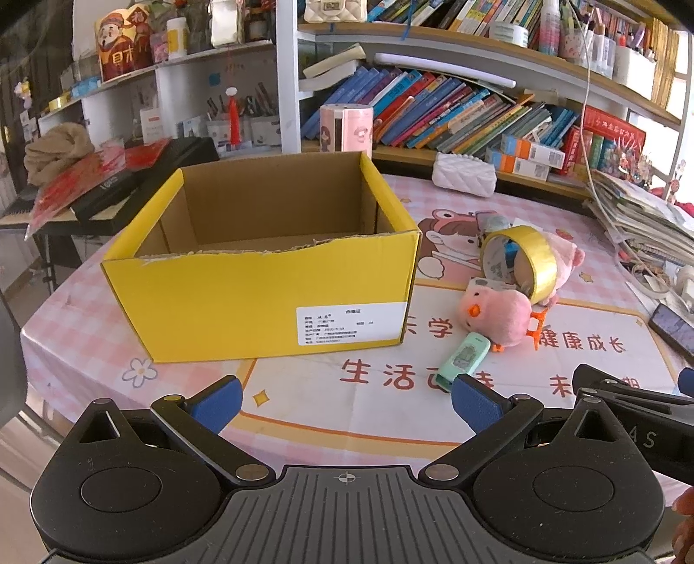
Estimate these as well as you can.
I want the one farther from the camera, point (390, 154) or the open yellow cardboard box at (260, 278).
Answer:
Probably point (390, 154).
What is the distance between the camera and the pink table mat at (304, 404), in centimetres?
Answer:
Depth: 24.5 cm.
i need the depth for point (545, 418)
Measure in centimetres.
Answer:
It's about 8.0 cm away.
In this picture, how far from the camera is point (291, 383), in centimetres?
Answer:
26.0 cm, roughly.
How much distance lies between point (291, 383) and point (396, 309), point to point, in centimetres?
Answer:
Straight line: 10.6 cm.
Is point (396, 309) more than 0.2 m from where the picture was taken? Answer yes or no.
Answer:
Yes
